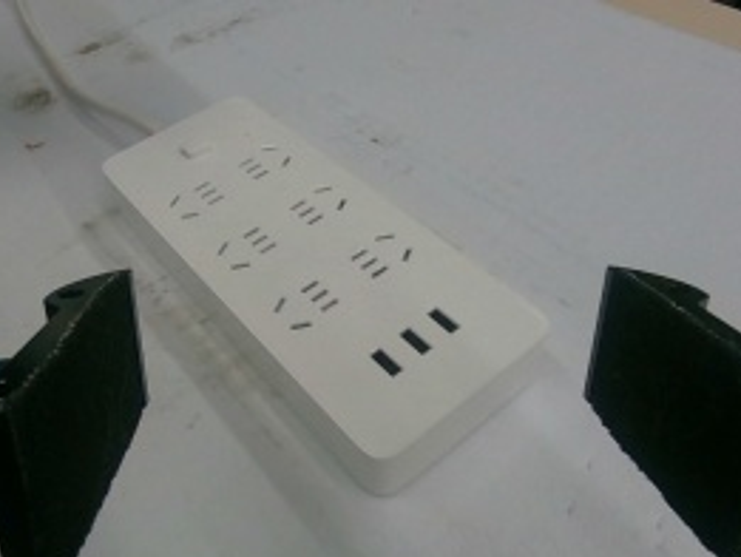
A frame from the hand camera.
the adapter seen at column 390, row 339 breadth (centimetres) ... 8.9
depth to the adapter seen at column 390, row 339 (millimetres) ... 223
